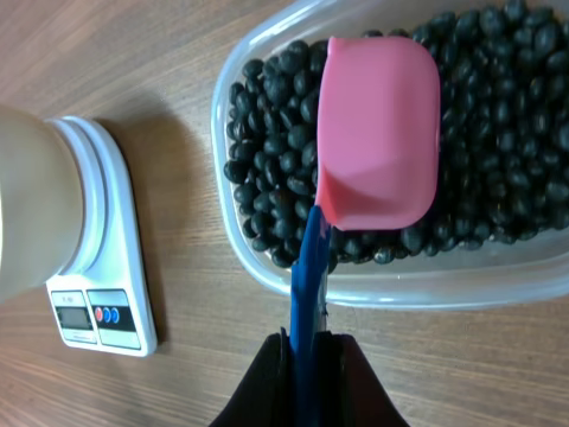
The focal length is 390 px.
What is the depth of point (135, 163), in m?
0.33
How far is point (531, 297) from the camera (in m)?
0.12
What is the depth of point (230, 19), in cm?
26.2
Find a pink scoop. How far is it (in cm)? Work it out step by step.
Position in the image: (377, 131)
Edges: (377, 231), (380, 37)
Apparent span = sqrt((380 - 377)^2 + (231 - 37)^2) = 194 px
Physical span ≈ 6.3 cm
Distance from the camera = focal length * physical span / apparent span = 390 * 6.3 / 194 = 12.7 cm
